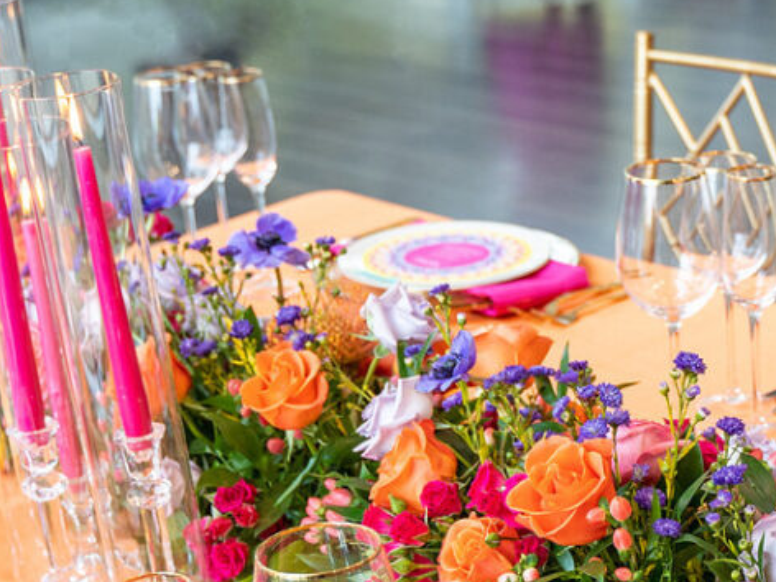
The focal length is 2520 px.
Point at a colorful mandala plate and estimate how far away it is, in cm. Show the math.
Pixel: (446, 255)
Edges: (341, 262), (559, 247)
Size in pixels = √((559 − 341)² + (262 − 247)²) = 219 px
Physical size ≈ 21.7 cm
Depth = focal length × physical size ÷ size in pixels = 2520 × 21.7 ÷ 219 = 249.7 cm
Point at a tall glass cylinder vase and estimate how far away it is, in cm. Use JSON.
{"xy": [22, 365], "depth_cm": 182.6}
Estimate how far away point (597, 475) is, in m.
1.629
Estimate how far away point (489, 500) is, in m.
1.707
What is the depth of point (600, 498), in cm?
163.0
